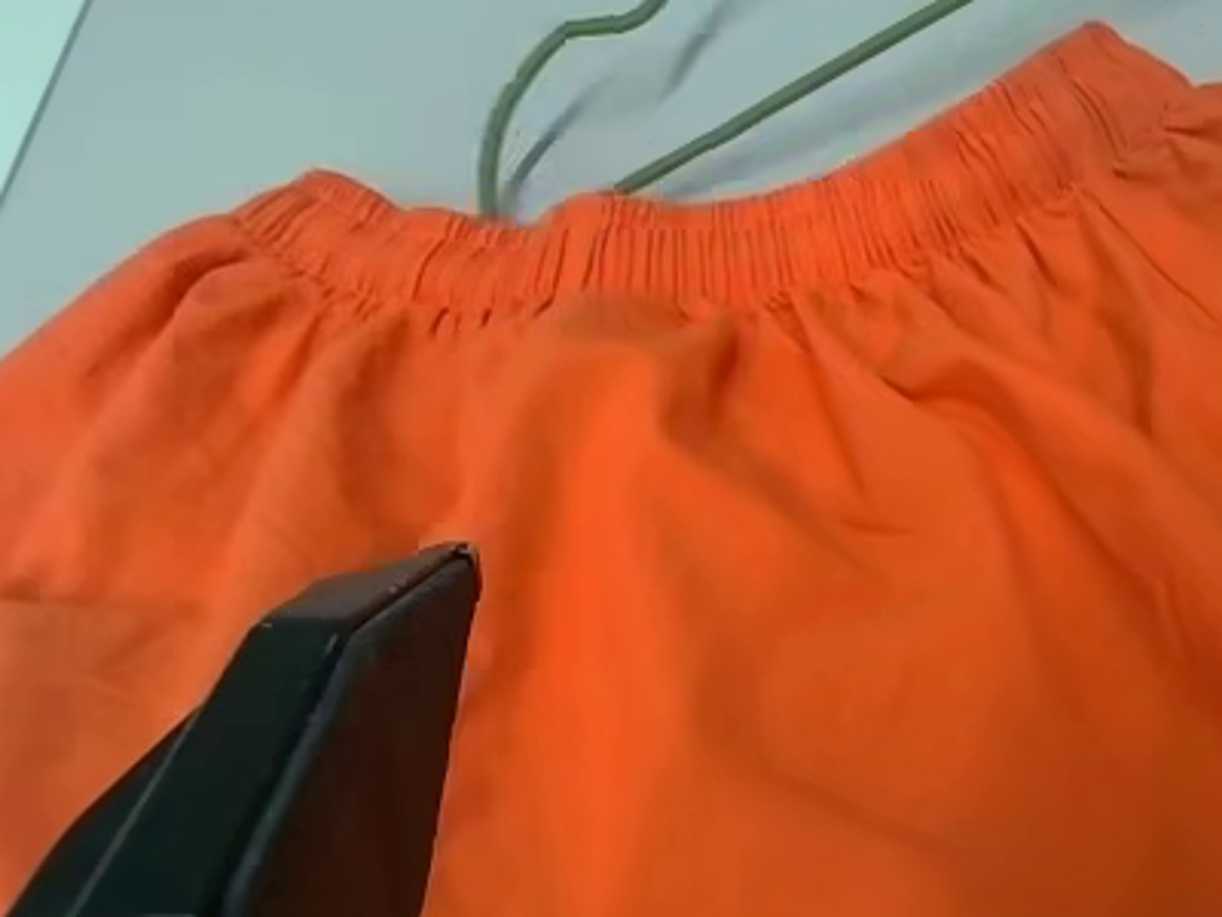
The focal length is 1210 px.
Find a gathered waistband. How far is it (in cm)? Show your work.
Pixel: (1061, 117)
Edge pixels: (319, 278), (1160, 118)
Size in the image = √((1160 − 319)² + (278 − 118)²) = 856 px
Actual size ≈ 19.3 cm
Depth = focal length × actual size ÷ size in the image = 1210 × 19.3 ÷ 856 = 27.3 cm
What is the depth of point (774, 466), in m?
0.236
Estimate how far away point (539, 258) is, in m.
0.278
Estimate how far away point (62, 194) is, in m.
0.369
